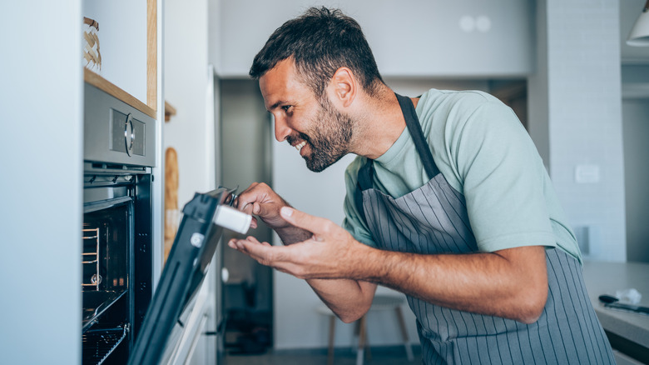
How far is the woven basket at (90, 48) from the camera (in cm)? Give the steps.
Endpoints: (89, 18), (93, 71)
True size ~ 10.7 cm
Size in pixels = sqrt((93 - 89)**2 + (71 - 18)**2) = 53 px
Focal length ~ 450 px
Distance = focal length * true size / size in pixels = 450 * 10.7 / 53 = 90.8 cm
